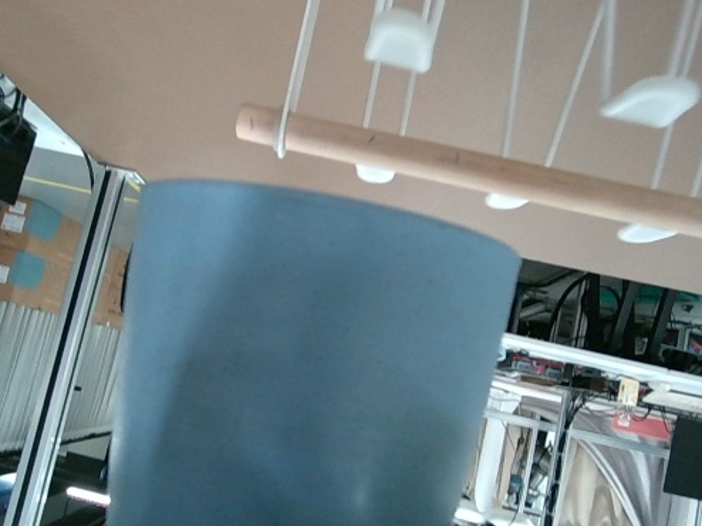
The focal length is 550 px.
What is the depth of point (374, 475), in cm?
8.9
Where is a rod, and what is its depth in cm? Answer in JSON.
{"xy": [500, 179], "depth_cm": 20.3}
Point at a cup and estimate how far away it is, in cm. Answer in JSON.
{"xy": [296, 410], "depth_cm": 8.5}
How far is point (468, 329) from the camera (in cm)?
9.3
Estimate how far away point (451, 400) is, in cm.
9.4
